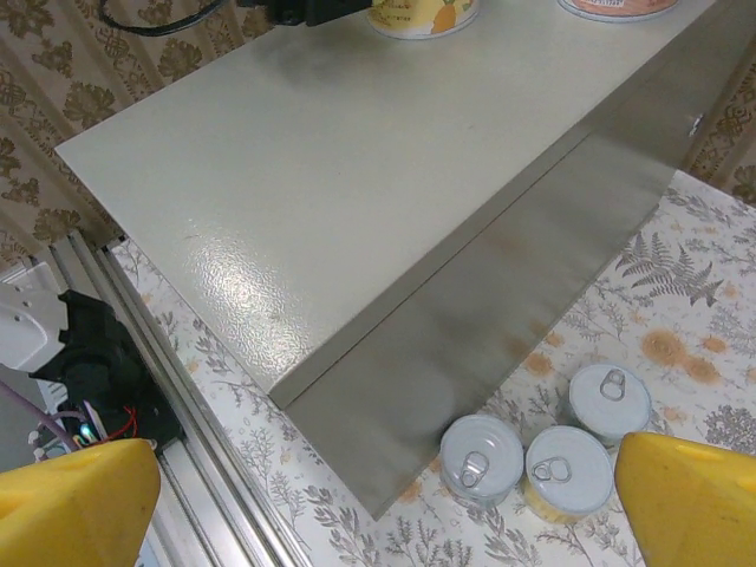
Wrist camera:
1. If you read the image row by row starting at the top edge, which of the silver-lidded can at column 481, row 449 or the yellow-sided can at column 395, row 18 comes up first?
the yellow-sided can
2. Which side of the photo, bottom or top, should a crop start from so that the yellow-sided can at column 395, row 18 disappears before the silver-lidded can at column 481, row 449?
top
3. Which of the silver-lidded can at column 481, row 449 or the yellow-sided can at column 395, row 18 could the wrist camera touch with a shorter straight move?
the yellow-sided can
